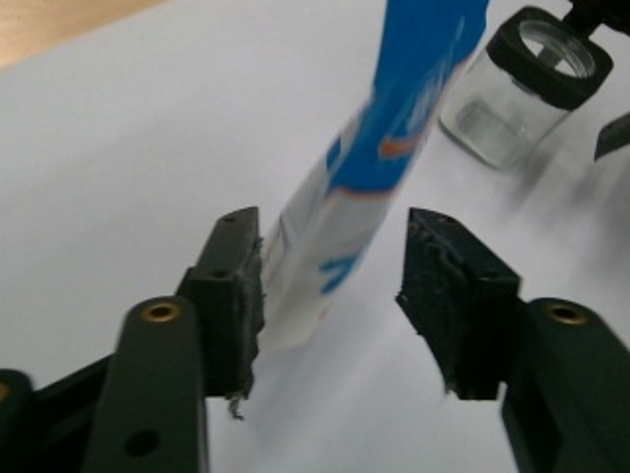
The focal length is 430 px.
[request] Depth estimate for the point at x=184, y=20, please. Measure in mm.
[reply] 321 mm.
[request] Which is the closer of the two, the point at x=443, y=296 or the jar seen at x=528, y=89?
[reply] The point at x=443, y=296.
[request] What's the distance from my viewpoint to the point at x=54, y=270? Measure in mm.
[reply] 196 mm.
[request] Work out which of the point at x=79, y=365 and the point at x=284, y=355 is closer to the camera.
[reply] The point at x=79, y=365.
